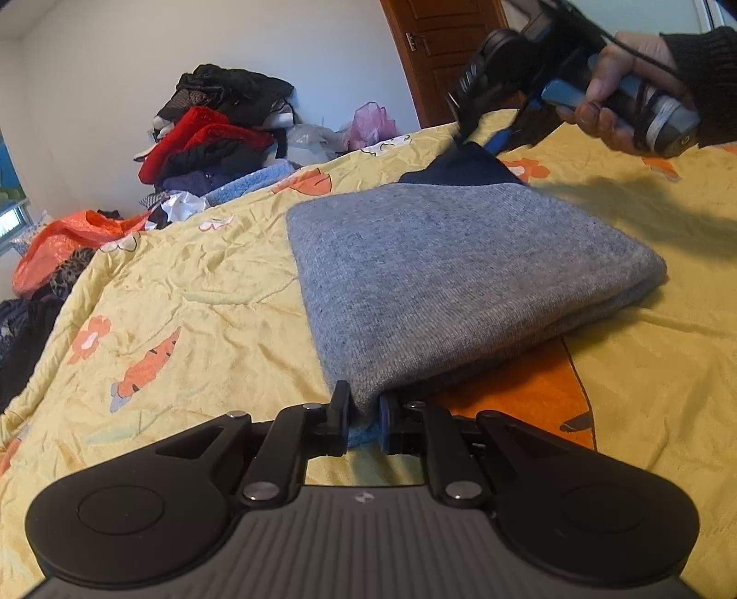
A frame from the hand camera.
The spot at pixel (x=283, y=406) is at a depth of 18.1 centimetres.
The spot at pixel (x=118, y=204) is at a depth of 204.9 centimetres.
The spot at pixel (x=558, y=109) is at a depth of 22.0 centimetres.
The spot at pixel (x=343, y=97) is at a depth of 196.9 centimetres.
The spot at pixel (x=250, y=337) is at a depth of 24.2 centimetres.
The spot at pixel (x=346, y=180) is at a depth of 48.8 centimetres.
